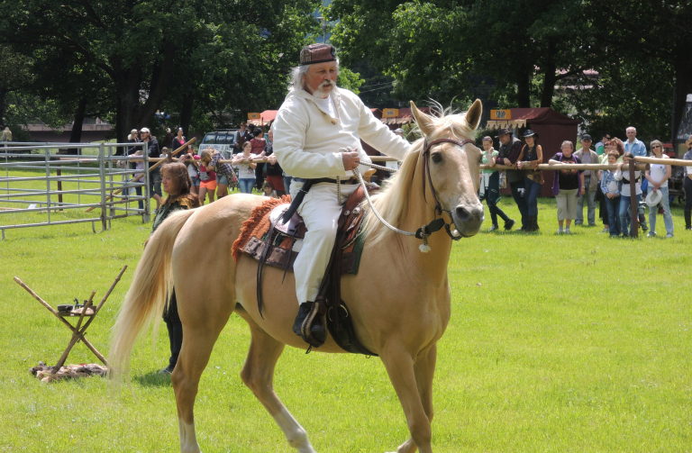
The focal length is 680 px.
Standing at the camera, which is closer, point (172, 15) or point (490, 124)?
point (490, 124)

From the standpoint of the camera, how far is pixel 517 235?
14930 mm

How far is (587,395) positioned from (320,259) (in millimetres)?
3027

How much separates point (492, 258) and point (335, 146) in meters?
8.31

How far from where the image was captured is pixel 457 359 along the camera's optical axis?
22.6 feet

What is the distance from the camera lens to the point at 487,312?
28.7ft

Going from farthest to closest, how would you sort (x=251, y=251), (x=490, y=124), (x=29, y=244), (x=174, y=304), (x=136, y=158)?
(x=490, y=124), (x=136, y=158), (x=29, y=244), (x=174, y=304), (x=251, y=251)

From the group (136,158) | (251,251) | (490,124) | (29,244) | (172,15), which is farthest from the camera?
(172,15)

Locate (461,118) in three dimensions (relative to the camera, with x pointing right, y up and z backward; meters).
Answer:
(0.68, 0.63, -3.98)

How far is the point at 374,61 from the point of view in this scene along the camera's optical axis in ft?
98.5

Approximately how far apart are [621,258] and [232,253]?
9.14m

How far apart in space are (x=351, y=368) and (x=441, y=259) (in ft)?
9.96

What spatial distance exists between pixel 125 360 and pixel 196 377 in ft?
2.42

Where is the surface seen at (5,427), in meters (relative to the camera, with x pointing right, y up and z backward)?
(-2.66, -1.57, -5.32)

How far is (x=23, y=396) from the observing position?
19.7 feet

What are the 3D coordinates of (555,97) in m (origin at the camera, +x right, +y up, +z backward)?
(13.11, 8.07, -42.53)

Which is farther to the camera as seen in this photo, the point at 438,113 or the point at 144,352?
the point at 144,352

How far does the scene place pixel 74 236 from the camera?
15.5m

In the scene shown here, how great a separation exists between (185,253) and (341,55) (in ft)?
95.0

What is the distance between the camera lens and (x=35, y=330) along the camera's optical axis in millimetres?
8133

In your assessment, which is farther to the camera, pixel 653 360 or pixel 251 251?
pixel 653 360

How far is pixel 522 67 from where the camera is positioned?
2723 cm

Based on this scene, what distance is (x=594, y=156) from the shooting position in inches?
657
